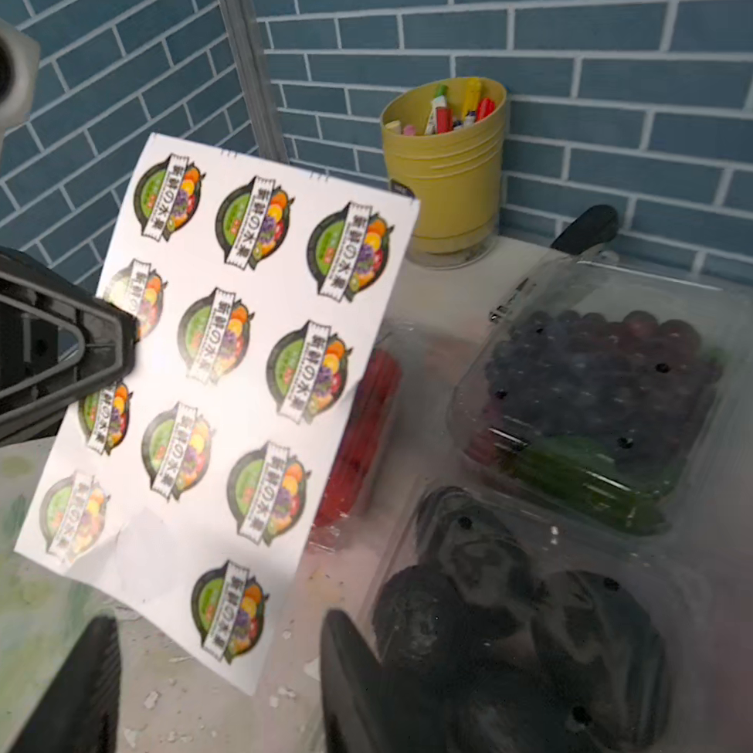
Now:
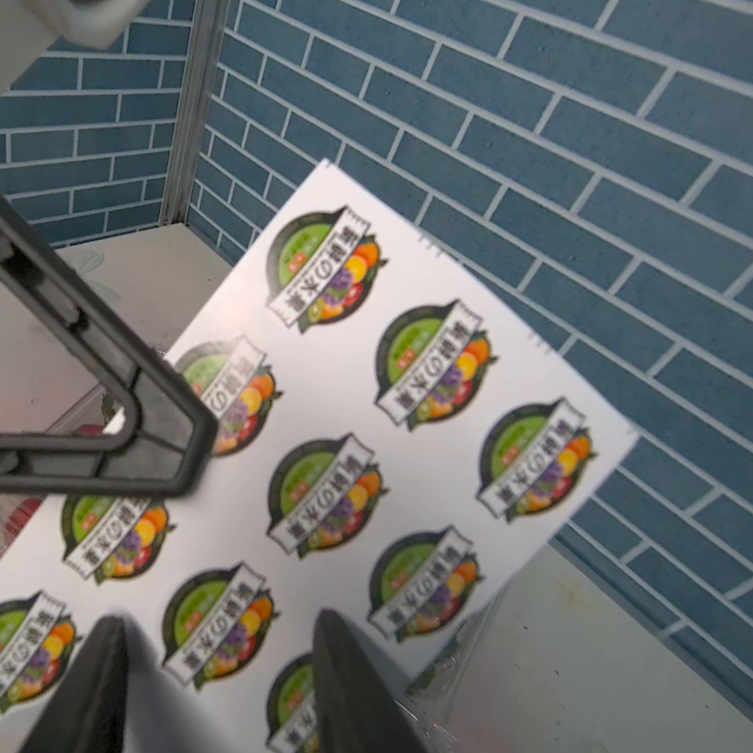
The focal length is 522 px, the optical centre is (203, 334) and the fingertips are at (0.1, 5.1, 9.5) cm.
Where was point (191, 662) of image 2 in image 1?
[167, 481]
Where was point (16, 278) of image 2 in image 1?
[1, 293]
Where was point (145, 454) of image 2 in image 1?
[98, 356]
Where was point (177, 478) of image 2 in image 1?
[118, 361]
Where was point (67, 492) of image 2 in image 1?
[74, 398]
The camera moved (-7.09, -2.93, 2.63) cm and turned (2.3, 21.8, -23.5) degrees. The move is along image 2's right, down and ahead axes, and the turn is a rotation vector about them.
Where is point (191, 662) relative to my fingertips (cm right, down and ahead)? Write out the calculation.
Same point in image 1: (167, 481)
Lens distortion: small
With the camera's turn undone = (167, 481) rotated by (-2.3, -21.8, 23.5) degrees = (-117, 450)
Parallax in x = -117 - 191 = -308 px
Pixels from centre = -117 - 203 = -320 px
Depth = (focal length * move right - pixels from centre * move ahead) / parallax = (522 * (-7.09) - (-320) * 2.63) / (-308) = (-3700.98 - (-841.6)) / (-308) = -2859.38 / (-308) = 9.3 cm
Right of the camera ~ -0.2 cm
Down from the camera ~ 5.4 cm
Offset = (right, down, depth) - fingertips = (-0.2, 5.4, 9.3) - (0.1, 5.1, 9.5) = (-0.3, 0.3, -0.2) cm
If I closed now, would that point be between the fingertips? yes
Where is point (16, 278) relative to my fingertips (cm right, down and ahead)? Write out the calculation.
Same point in image 1: (1, 293)
Lens distortion: small
With the camera's turn undone = (1, 293) rotated by (-2.3, -21.8, 23.5) degrees = (-232, 162)
Parallax in x = -232 - 16 = -248 px
Pixels from centre = -232 - 203 = -435 px
Depth = (focal length * move right - pixels from centre * move ahead) / parallax = (522 * (-7.09) - (-435) * 2.63) / (-248) = (-3700.98 - (-1144.05)) / (-248) = -2556.93 / (-248) = 10.3 cm
Right of the camera = (x - centre x) * depth / focal length = (16 - 203) * 10.3 / 522 = -3.7 cm
Down from the camera = (y - centre y) * depth / focal length = (278 - 334) * 10.3 / 522 = -1.1 cm
Offset = (right, down, depth) - fingertips = (-3.7, -1.1, 10.3) - (0.1, 5.1, 9.5) = (-3.8, -6.2, 0.8) cm
If I closed now, would that point be between the fingertips? no
